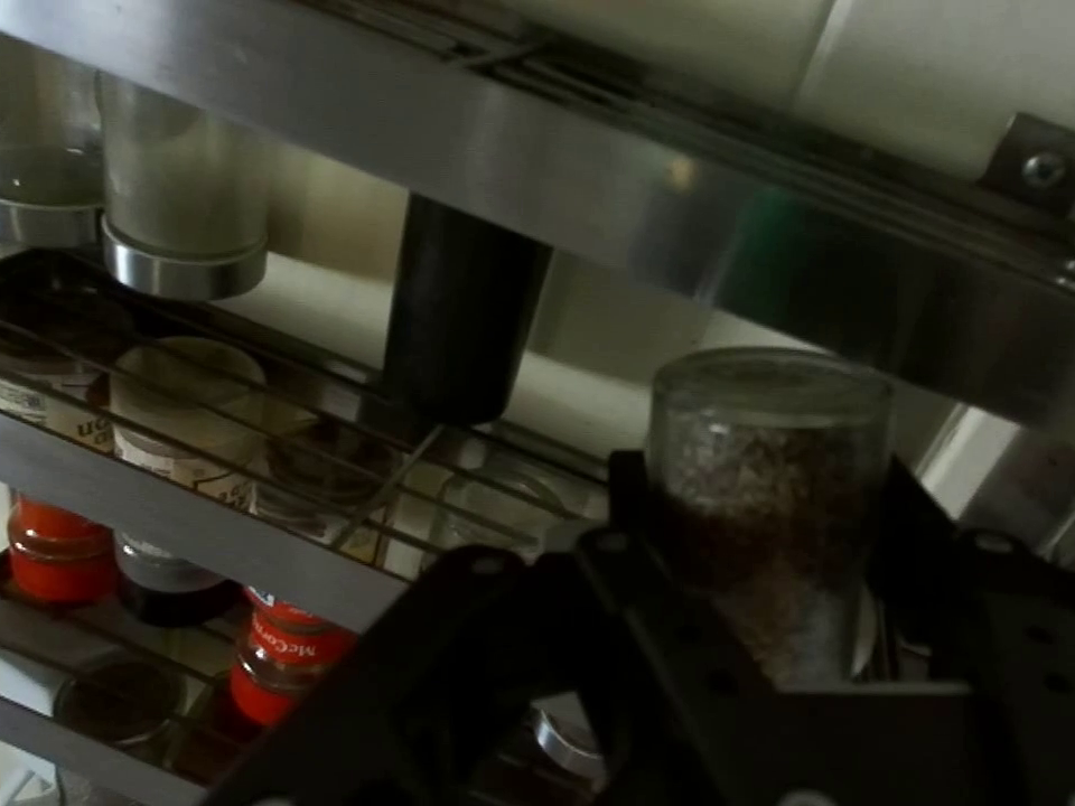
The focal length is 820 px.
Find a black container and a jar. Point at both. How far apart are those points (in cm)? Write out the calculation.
Black container: pixel (470, 264), depth ≈ 20.0 cm
Jar: pixel (186, 160), depth ≈ 22.2 cm
Gap in the image plane ≈ 8.7 cm
Depth gap = 22.2 - 20.0 = 2.2 cm
Distance = sqrt(gap in the image plane^2 + depth gap^2) = sqrt(8.7^2 + 2.2^2) = 9.0 cm
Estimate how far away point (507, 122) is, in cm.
14.7
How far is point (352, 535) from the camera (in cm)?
23.7
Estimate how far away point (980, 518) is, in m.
0.254
